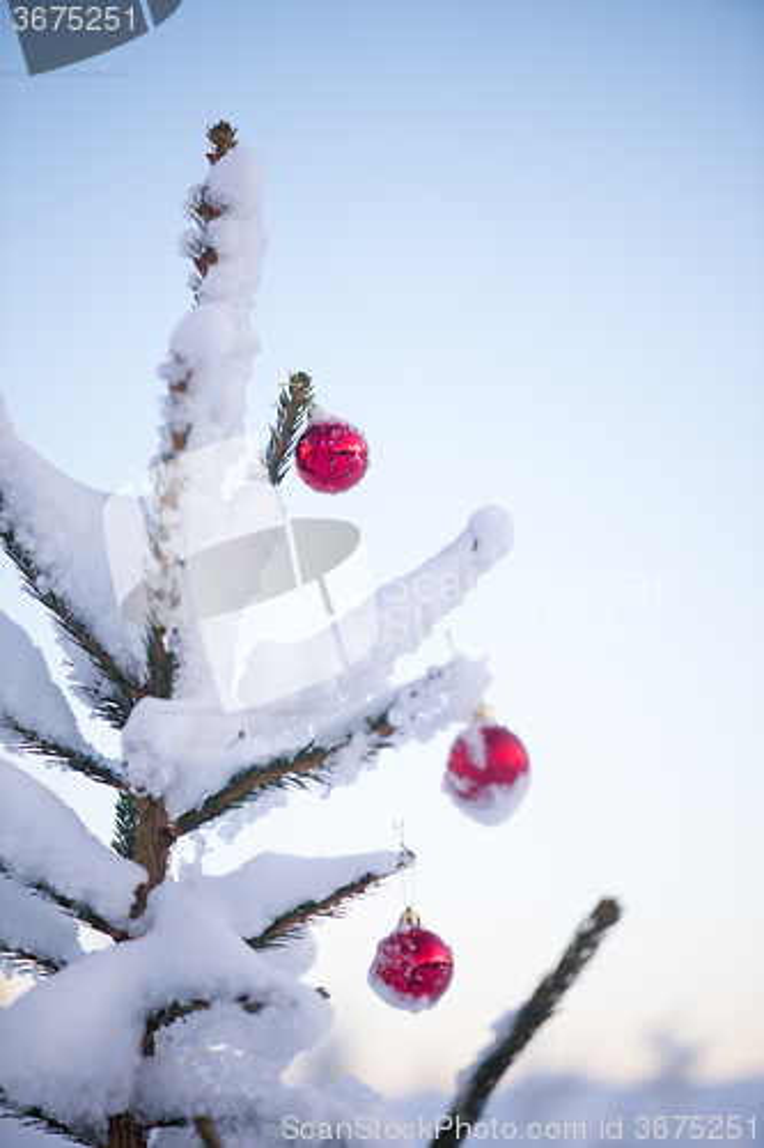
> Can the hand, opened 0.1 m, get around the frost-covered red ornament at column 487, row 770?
Yes
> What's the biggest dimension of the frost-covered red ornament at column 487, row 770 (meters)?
I'd say 0.076 m.
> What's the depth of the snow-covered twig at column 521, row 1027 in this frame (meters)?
I'd say 0.460 m.
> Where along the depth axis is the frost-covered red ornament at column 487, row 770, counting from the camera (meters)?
The camera is 0.508 m from the frost-covered red ornament at column 487, row 770.
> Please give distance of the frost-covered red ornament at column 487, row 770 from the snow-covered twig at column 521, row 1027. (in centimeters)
Best guess: 14.7 cm.
